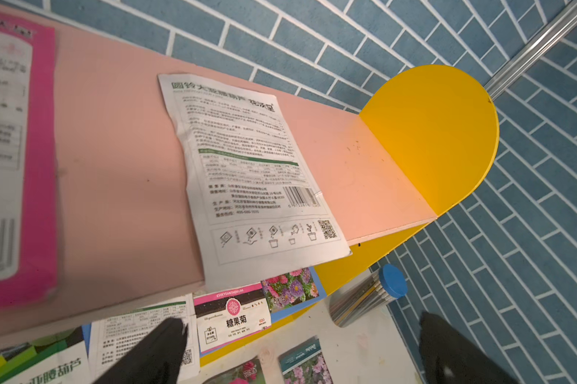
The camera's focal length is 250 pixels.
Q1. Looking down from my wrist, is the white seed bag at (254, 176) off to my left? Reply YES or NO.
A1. YES

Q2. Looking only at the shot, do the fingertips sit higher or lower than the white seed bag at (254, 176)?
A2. lower

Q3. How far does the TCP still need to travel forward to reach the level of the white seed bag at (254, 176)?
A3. 10.6 cm

